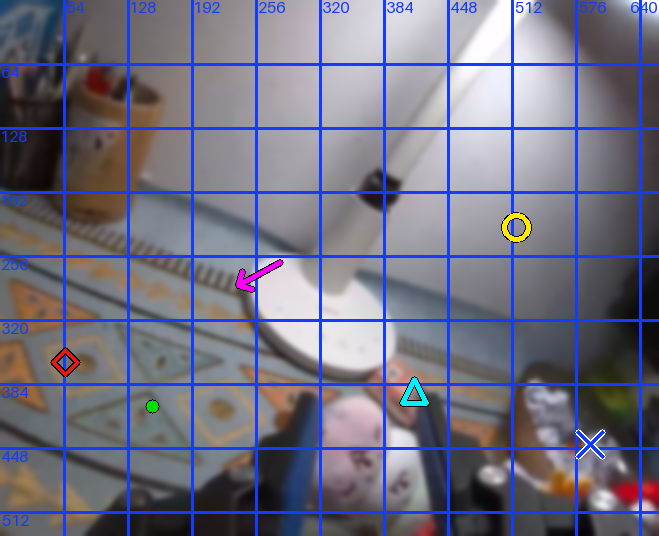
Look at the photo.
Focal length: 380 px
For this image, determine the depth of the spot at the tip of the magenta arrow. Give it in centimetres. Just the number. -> 35
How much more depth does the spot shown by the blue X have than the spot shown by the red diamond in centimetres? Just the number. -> 14
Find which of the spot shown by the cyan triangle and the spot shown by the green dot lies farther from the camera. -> spot shown by the cyan triangle
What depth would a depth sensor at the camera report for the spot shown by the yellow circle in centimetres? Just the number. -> 44
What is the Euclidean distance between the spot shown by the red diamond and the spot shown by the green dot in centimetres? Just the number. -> 7
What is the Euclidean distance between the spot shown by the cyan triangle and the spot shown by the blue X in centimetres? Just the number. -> 26
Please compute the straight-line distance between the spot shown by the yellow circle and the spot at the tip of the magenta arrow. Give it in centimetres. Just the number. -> 35
